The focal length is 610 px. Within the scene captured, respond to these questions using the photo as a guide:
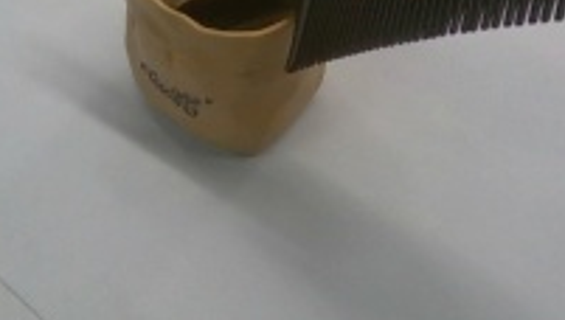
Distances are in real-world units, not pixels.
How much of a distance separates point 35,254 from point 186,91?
8.9 cm

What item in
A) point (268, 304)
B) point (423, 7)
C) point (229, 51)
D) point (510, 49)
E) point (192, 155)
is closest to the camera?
point (423, 7)

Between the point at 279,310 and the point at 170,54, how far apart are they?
0.334 ft

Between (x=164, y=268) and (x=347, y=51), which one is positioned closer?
(x=347, y=51)

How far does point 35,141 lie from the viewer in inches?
10.33

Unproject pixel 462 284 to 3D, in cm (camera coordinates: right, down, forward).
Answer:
(6.6, 4.6, 23.6)

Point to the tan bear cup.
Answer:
(223,26)

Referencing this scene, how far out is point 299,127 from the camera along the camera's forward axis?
0.883ft

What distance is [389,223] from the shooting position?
0.813ft

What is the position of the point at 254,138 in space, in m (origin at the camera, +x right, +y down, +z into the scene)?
(-0.012, -0.009, 0.247)

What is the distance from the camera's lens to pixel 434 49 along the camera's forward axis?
293mm

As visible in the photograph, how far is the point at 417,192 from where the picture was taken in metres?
0.255

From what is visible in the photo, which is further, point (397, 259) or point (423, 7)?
point (397, 259)

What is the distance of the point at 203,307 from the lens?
22.8cm

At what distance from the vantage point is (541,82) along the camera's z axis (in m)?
0.285

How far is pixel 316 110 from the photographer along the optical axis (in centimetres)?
27.4

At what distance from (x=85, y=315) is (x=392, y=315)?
11.2cm

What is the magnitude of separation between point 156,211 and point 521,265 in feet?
0.466
